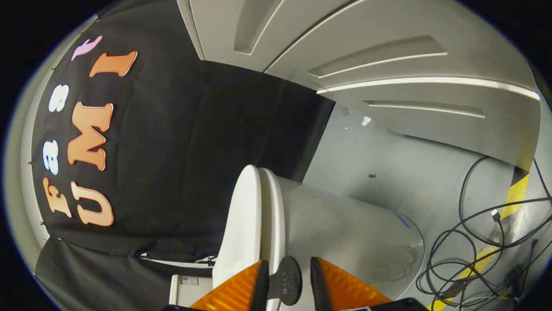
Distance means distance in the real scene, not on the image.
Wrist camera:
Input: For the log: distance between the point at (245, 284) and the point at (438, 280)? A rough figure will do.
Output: 266 millimetres
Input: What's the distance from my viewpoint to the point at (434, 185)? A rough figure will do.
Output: 222 millimetres
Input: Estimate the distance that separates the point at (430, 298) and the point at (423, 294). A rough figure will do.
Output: 16 millimetres
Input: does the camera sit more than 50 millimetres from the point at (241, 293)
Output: yes
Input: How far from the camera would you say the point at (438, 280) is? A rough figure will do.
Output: 138 millimetres
